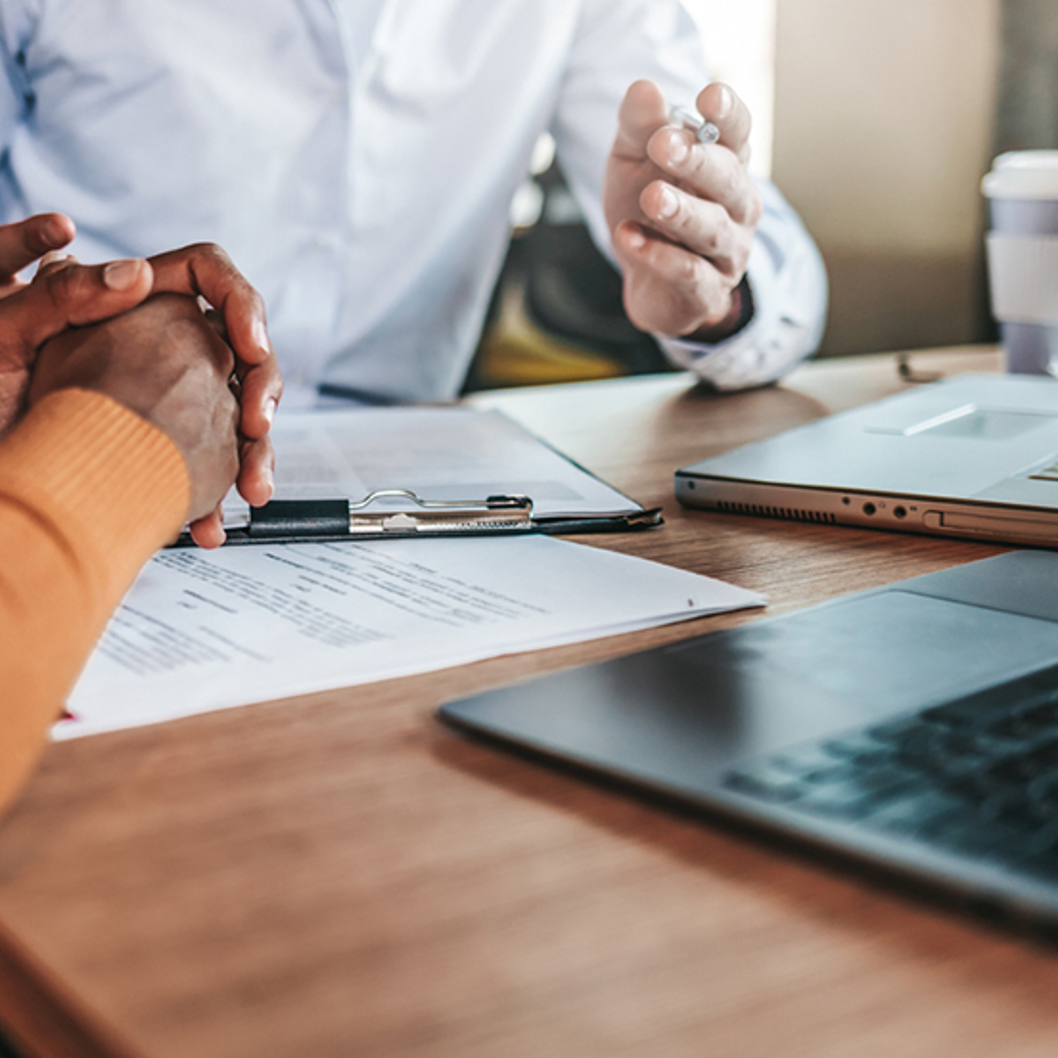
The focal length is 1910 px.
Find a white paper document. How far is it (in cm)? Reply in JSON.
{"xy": [359, 616], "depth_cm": 63.2}
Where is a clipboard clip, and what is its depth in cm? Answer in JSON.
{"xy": [388, 518], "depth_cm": 73.4}
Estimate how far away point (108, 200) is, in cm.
116.7
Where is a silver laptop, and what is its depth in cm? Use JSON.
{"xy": [999, 466], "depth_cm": 77.9}
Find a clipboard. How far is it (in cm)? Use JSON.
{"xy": [426, 482], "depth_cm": 79.1}
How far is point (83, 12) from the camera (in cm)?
113.7
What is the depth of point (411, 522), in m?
0.733
